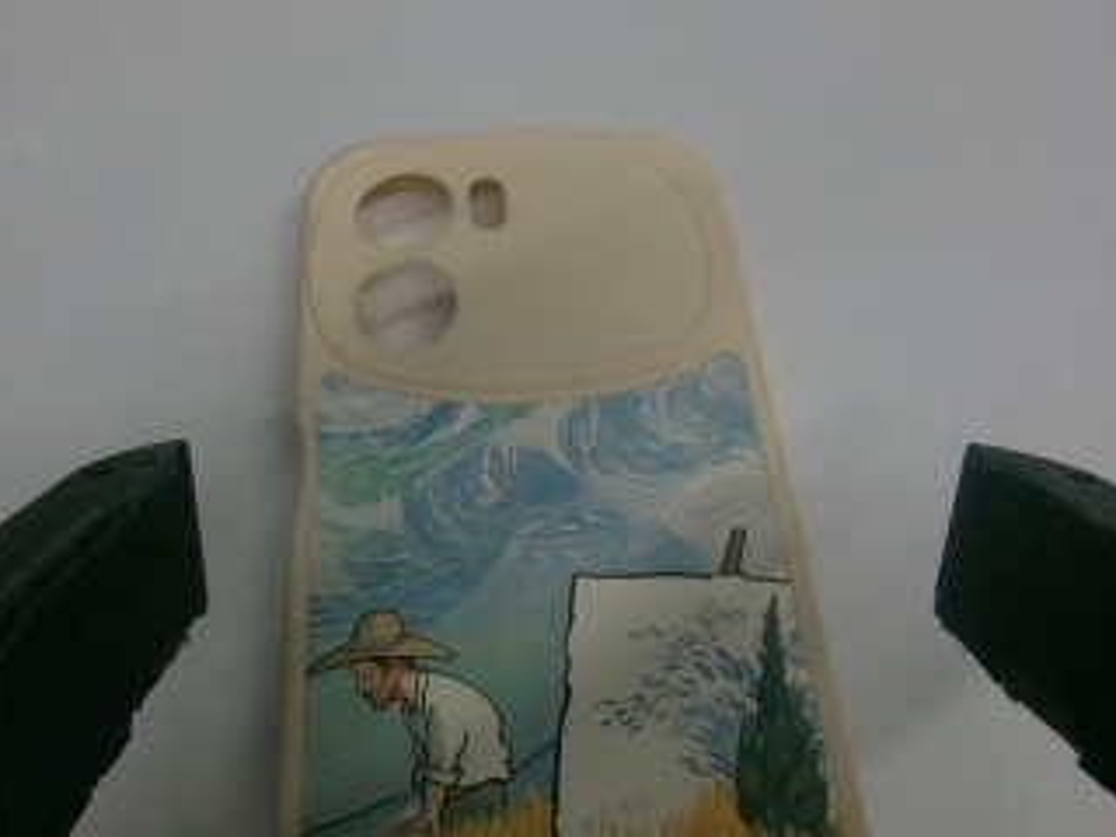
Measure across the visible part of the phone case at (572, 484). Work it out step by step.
Physical size ≈ 8.2 cm
Edge pixels: (305, 484), (786, 484)
Size in pixels = 786 - 305 = 481 px
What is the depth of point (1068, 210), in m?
0.160
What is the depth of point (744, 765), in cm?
11.1
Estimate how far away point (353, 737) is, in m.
0.112
